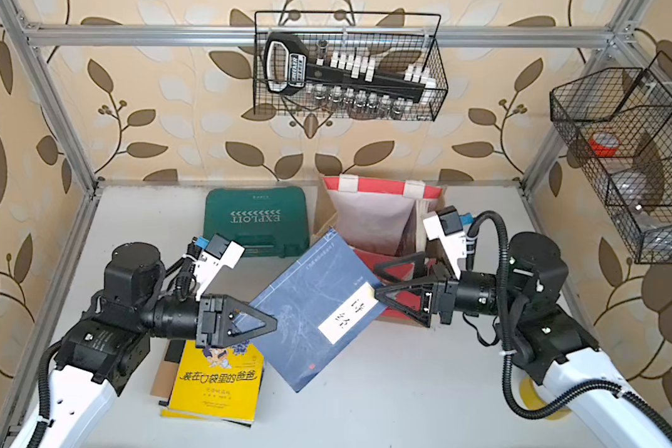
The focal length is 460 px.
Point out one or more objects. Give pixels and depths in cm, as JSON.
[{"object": "black socket wrench set", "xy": [346, 77], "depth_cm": 84.5}, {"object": "red tape roll", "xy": [602, 143], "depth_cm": 81.8}, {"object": "black brown cover book", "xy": [163, 383], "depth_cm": 79.1}, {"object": "aluminium frame", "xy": [36, 36], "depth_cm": 92.4}, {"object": "green plastic tool case", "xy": [272, 220], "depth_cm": 107.8}]
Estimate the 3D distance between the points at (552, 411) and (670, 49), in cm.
69.7
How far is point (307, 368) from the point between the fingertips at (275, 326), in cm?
6.9
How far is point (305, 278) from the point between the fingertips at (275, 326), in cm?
7.4
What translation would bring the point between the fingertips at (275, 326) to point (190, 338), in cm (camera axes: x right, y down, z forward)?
-10.7, 1.0, -2.6
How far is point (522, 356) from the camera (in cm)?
55.1
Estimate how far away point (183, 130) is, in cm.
112.4
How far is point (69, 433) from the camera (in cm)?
45.5
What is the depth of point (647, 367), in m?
0.865
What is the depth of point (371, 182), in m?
0.908
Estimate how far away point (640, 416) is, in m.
0.464
